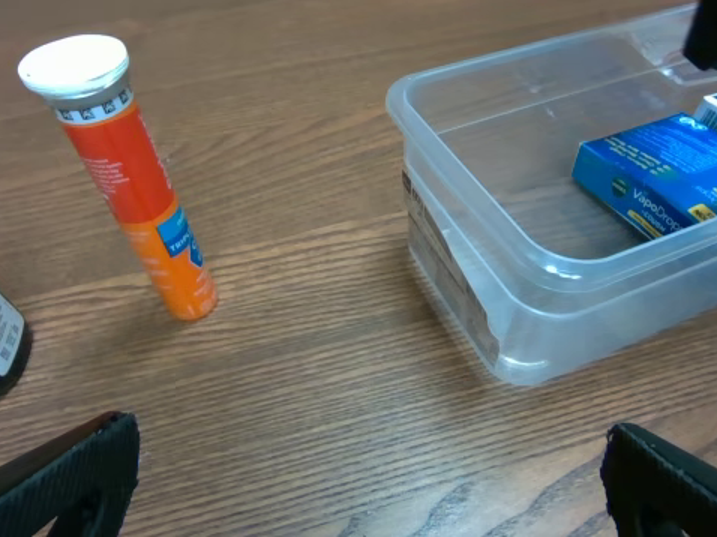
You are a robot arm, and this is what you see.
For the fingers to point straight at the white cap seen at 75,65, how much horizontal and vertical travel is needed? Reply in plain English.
Centering the claw on the white cap seen at 75,65 means moving it 96 millimetres left and 62 millimetres up.
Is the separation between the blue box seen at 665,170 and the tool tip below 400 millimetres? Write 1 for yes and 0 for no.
1
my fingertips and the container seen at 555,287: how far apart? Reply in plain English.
The gap from the gripper tips to the container seen at 555,287 is around 100 millimetres.
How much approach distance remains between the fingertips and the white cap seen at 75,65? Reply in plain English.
The forward offset of the white cap seen at 75,65 from the gripper's fingertips along the approach axis is 101 millimetres.
